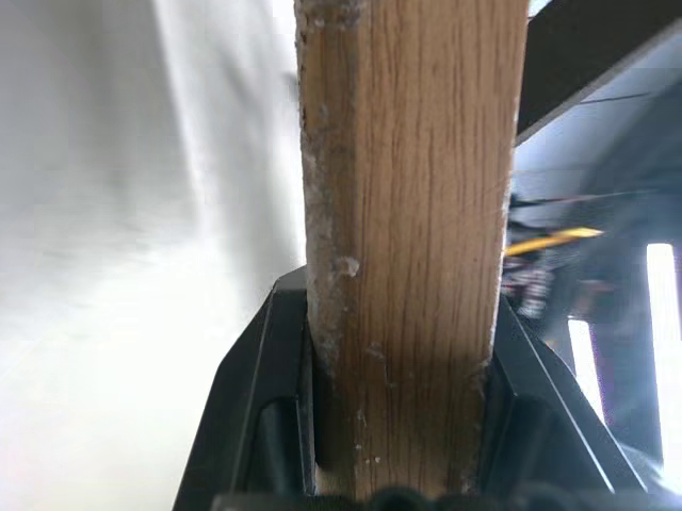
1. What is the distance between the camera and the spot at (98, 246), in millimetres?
about 139 millimetres
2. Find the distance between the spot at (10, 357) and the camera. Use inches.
about 4.2 inches
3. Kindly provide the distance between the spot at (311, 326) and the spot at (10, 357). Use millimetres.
about 93 millimetres
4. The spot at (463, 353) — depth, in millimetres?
about 62 millimetres
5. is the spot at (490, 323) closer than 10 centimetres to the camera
yes
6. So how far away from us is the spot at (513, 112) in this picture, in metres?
about 0.056 metres
